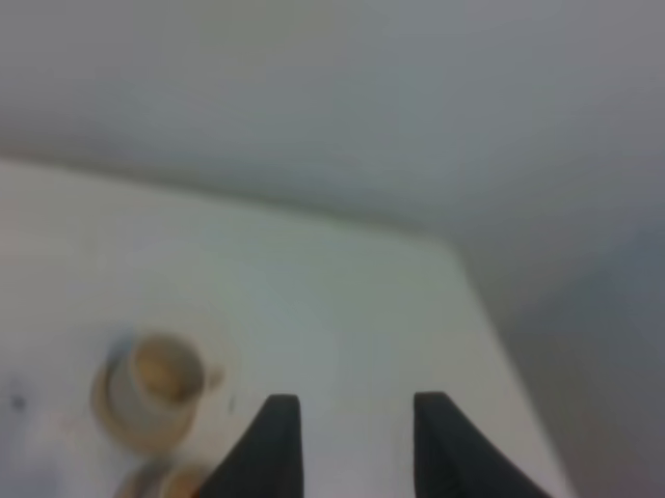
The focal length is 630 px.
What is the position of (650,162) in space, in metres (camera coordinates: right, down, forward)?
(0.401, -0.105, 0.802)

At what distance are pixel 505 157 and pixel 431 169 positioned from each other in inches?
3.48

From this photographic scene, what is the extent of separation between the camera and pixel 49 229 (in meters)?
0.45

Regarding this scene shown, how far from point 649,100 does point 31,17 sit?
2.032 ft

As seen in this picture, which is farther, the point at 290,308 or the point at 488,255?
the point at 488,255

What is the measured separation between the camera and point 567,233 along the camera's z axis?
2.971 feet

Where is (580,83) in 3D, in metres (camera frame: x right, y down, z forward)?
(0.257, -0.168, 0.660)

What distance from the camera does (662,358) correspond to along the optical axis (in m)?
0.88

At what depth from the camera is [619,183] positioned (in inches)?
32.44

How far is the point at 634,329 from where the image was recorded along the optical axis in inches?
36.33

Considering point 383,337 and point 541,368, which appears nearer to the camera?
point 383,337

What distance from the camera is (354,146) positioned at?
25.83 inches

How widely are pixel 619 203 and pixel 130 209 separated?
66.0 cm

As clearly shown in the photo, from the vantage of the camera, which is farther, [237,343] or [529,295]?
[529,295]

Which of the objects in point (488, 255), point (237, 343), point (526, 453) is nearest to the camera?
point (237, 343)

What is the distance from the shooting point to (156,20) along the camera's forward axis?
48.2 cm

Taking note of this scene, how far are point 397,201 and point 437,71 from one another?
0.19 meters

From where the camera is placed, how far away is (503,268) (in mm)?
947

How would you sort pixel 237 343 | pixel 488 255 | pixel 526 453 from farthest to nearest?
1. pixel 488 255
2. pixel 526 453
3. pixel 237 343

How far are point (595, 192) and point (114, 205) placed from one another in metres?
0.61

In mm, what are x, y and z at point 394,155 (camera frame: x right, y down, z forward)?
(68, -98, 683)

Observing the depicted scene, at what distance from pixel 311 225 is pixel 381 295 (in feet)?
0.34

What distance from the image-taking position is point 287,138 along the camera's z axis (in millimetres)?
621
